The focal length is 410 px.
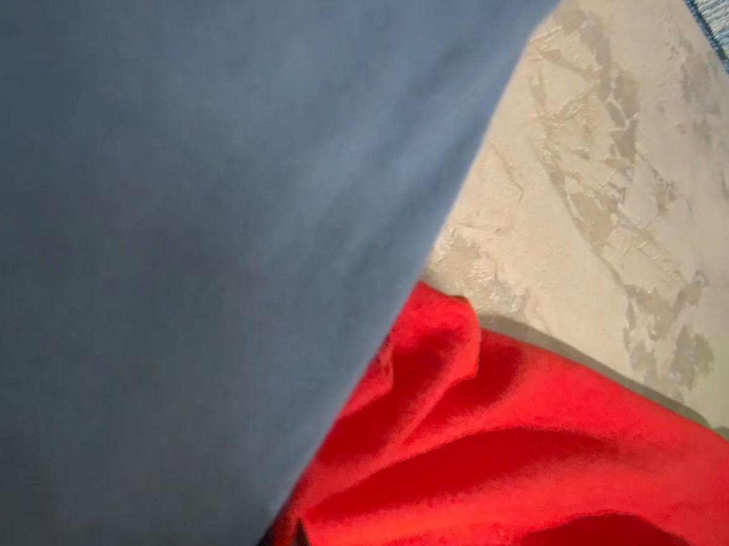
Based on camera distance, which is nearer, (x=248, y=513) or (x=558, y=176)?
(x=248, y=513)

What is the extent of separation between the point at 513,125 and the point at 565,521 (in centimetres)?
18.4

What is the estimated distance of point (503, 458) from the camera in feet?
0.630

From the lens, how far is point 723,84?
36.4cm

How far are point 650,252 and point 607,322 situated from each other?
0.205ft

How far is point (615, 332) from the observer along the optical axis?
0.912 feet

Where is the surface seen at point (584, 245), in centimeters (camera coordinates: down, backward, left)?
(-1.3, -25.9, -11.7)

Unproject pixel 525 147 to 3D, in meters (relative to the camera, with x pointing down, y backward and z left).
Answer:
(-0.057, -0.228, -0.076)

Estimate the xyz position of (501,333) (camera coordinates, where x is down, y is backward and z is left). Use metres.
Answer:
(0.027, -0.210, -0.061)

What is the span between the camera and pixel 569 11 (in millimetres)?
251

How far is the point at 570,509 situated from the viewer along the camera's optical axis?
0.224 m

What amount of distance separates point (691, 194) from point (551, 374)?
200mm

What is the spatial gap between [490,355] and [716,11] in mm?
324

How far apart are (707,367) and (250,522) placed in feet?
1.278

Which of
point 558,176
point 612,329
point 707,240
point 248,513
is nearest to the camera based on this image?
point 248,513

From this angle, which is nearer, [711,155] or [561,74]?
[561,74]

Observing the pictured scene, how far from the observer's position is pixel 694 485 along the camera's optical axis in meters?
0.295

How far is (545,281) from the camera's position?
0.776 feet

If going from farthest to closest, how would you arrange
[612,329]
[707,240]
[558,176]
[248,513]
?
[707,240], [612,329], [558,176], [248,513]

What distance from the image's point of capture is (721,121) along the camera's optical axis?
365 millimetres

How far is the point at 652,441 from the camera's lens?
27.0cm

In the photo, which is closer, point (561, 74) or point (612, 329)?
point (561, 74)

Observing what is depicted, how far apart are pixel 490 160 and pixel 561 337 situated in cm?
9.9
